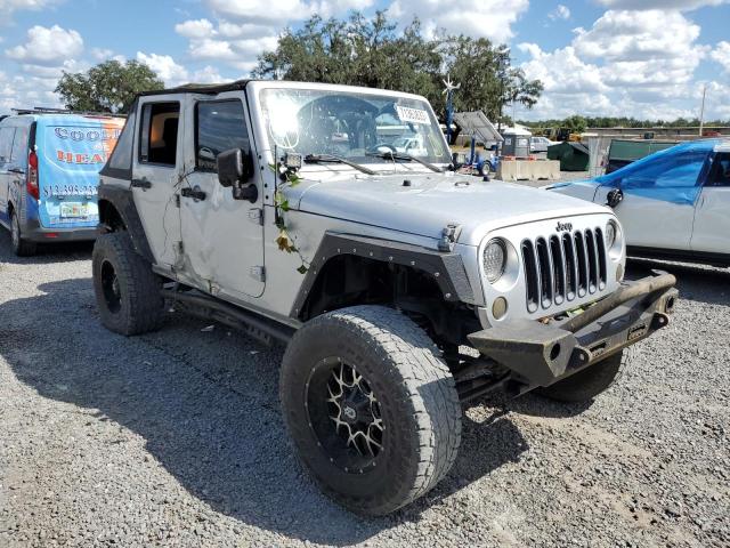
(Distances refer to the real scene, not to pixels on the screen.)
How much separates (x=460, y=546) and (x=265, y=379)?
2224mm

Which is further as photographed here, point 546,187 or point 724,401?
point 546,187

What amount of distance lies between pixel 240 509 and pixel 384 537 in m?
0.73

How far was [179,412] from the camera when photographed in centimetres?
411

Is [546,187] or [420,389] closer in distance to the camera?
[420,389]

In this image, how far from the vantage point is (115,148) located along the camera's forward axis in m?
5.61

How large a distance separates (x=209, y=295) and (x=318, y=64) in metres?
38.1

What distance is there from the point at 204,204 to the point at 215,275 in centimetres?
50

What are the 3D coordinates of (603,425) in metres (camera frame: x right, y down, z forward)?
(1.53, 0.97, 3.98)

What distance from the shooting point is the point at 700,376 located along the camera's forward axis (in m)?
4.75

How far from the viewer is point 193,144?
4449 mm

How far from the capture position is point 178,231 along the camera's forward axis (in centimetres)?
469

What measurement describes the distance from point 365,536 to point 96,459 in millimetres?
1631

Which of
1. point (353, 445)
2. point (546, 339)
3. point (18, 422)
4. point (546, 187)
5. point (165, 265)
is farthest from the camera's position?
point (546, 187)

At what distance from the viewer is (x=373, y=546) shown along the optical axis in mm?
2811

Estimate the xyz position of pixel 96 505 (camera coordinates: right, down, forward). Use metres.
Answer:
(-1.33, 1.14, 3.08)

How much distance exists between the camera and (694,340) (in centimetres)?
557

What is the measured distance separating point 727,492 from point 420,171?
8.58ft

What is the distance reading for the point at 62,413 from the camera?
13.4 feet

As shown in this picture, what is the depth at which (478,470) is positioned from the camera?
3.44 meters

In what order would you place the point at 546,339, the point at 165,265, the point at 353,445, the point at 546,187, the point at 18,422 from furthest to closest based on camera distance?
the point at 546,187, the point at 165,265, the point at 18,422, the point at 353,445, the point at 546,339

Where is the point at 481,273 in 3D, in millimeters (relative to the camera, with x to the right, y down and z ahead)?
(519, -3, 2768)

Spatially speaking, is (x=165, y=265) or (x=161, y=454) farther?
(x=165, y=265)
